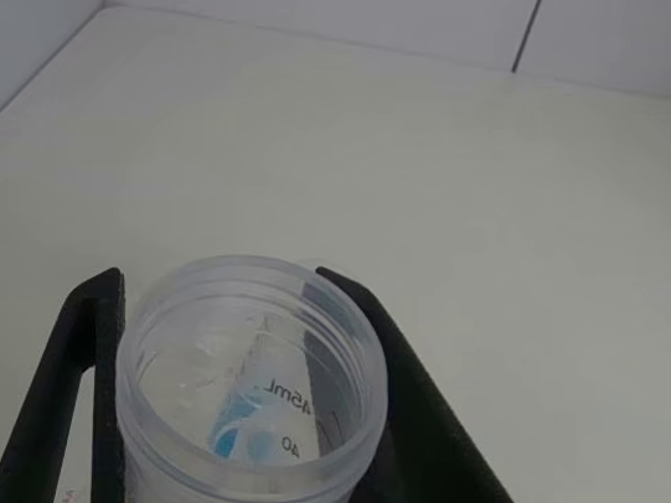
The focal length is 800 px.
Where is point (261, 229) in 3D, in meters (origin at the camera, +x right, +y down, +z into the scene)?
(-0.048, -0.014, 0.516)

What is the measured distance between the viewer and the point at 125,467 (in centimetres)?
8.8

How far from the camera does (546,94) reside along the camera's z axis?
763mm

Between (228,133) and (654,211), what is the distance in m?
0.305

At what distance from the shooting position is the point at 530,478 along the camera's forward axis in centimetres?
39.7

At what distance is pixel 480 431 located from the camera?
41.5 cm

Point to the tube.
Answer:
(249, 400)

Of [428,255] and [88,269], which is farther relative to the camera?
[428,255]

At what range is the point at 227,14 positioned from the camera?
0.762m

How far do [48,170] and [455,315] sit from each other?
27.7 centimetres

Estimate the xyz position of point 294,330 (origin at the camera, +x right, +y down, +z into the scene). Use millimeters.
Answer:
(-6, 10, 107)

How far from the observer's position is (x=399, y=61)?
772 millimetres

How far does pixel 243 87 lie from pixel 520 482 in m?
0.403

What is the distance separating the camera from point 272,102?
66.0 cm

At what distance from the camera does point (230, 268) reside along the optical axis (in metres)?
0.104

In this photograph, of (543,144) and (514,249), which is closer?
(514,249)

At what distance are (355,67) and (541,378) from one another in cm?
37.6

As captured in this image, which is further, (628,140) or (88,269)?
(628,140)
